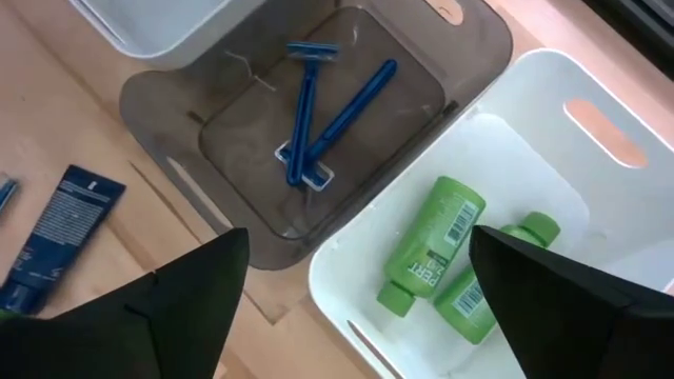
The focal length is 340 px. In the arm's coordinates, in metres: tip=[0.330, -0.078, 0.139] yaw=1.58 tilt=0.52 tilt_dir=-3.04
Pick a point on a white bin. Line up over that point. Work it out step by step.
White bin: at (527, 190)
Going straight down, the gripper lands at: (360, 243)
Error right in the image ≈ 0.125 m
Error up in the image ≈ 0.040 m
Image right, in the arm's axes = (cos(yaw), sin(yaw)) = (cos(1.58), sin(1.58)) = (-0.009, 1.000)
Image up, in the arm's axes = (-sin(yaw), cos(yaw)) = (-1.000, -0.009)
Move = error right × image right + error up × image up = 0.125 × (-0.009, 1.000) + 0.040 × (-1.000, -0.009) = (-0.041, 0.125) m
New position = tip + move = (0.330, -0.078) + (-0.041, 0.125) = (0.289, 0.047) m
Distance to move = √((-0.041)² + 0.125²) = 0.132 m
Already lined up (within 0.02 m)? 0.132 ≥ 0.02, so no
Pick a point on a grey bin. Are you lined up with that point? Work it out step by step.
Grey bin: at (315, 137)
Going straight down, the gripper lands at: (360, 243)
Error right in the image ≈ -0.033 m
Error up in the image ≈ 0.079 m
Image right, in the arm's axes = (cos(yaw), sin(yaw)) = (cos(1.58), sin(1.58)) = (-0.009, 1.000)
Image up, in the arm's axes = (-sin(yaw), cos(yaw)) = (-1.000, -0.009)
Move = error right × image right + error up × image up = -0.033 × (-0.009, 1.000) + 0.079 × (-1.000, -0.009) = (-0.079, -0.034) m
New position = tip + move = (0.330, -0.078) + (-0.079, -0.034) = (0.251, -0.112) m
Distance to move = √((-0.079)² + (-0.034)²) = 0.086 m
Lined up (within 0.02 m)? 0.086 ≥ 0.02, so no
